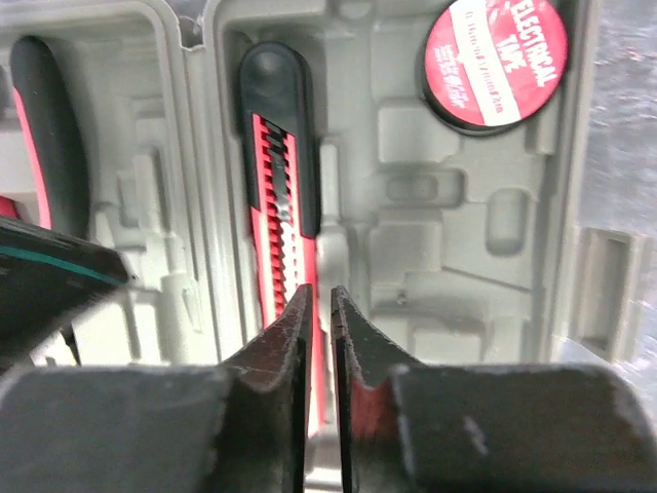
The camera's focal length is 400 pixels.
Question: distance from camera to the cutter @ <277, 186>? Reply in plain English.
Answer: Relative to the camera, the cutter @ <277, 186> sits at a depth of 15cm.

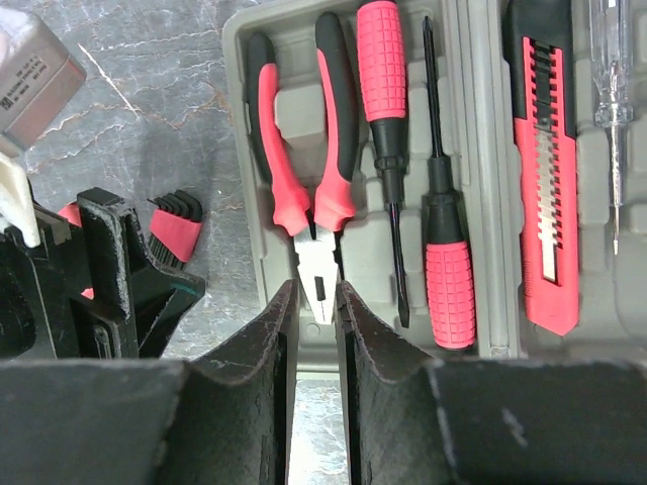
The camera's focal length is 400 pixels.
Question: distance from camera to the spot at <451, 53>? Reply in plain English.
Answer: Relative to the camera, the spot at <451, 53> sits at a depth of 18cm.

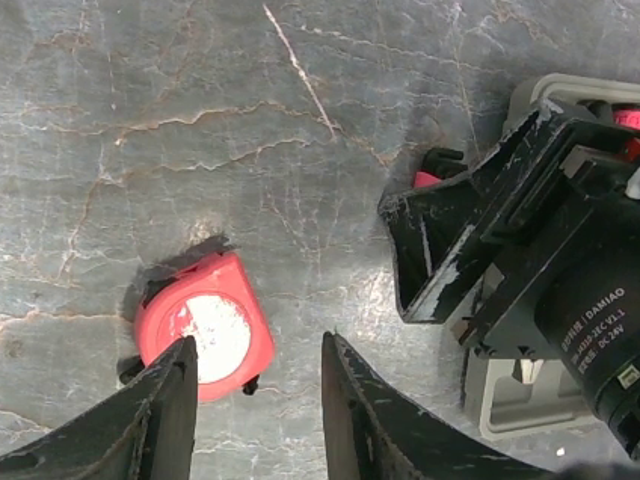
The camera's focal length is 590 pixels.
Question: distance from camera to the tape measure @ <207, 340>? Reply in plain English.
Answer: Relative to the camera, the tape measure @ <207, 340> sits at a depth of 26cm.

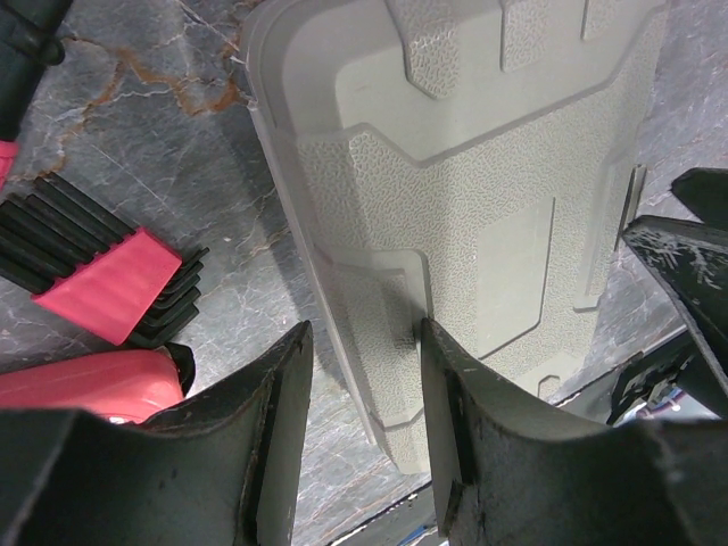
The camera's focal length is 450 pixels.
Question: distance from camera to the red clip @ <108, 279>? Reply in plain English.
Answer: Relative to the camera, the red clip @ <108, 279> sits at a depth of 13cm.

